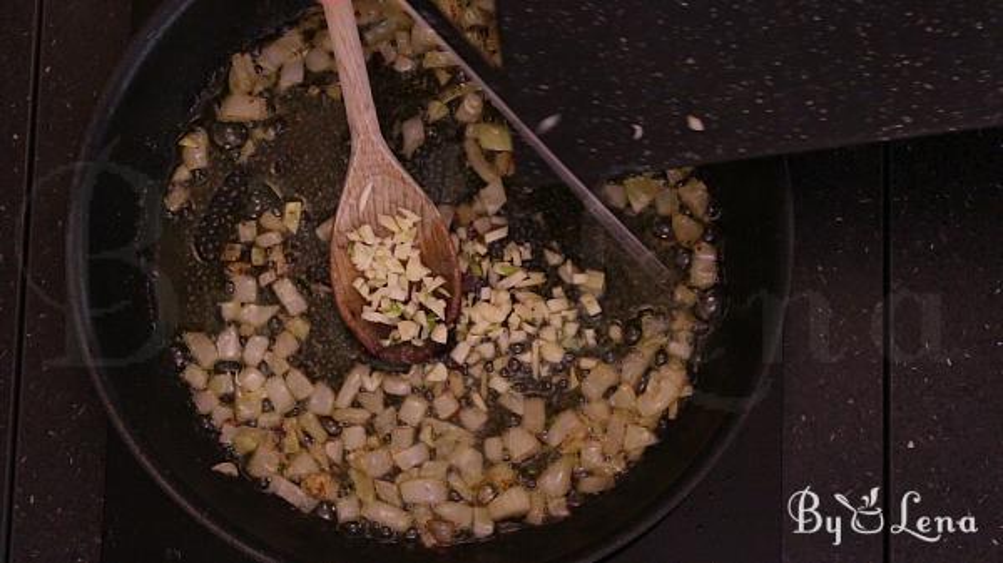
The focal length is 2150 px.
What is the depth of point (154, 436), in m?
0.794
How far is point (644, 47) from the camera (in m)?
0.719
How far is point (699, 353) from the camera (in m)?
0.815
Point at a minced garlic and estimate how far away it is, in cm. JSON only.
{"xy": [398, 281], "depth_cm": 80.9}
